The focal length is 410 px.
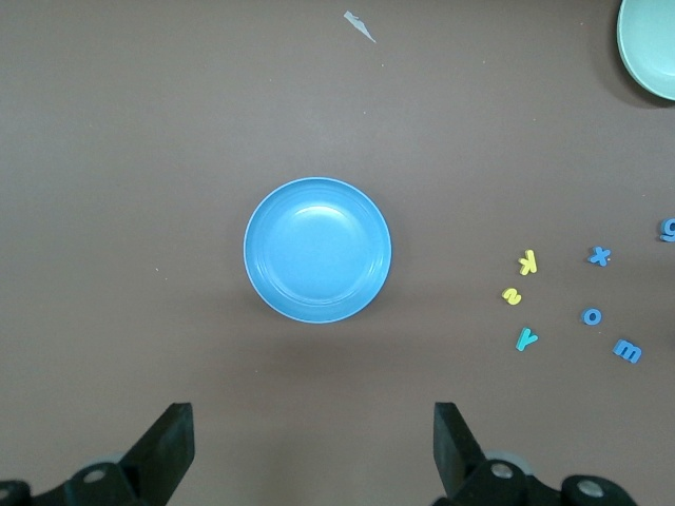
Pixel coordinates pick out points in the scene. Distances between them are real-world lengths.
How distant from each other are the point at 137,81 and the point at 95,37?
0.08 metres

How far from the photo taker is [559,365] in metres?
0.60

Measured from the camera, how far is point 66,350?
1.921ft

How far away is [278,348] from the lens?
0.59 m

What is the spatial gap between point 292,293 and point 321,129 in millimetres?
228

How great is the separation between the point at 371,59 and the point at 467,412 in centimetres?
52.1

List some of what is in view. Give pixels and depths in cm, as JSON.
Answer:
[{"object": "blue plate", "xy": [319, 250], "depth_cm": 56.5}]

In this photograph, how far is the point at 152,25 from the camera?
0.53 metres

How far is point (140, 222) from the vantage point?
1.851ft

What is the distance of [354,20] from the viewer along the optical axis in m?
0.54

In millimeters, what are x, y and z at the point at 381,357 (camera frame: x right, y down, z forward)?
(59, 146, 594)

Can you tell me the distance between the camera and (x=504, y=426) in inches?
24.01

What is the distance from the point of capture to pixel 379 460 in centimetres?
61.4

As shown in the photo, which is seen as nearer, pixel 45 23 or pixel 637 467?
pixel 45 23

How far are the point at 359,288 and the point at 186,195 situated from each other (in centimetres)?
27.0

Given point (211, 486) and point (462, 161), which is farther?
point (211, 486)

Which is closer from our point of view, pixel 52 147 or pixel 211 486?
pixel 52 147

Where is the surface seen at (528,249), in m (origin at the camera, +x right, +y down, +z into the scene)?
(0.267, -0.012, 0.577)
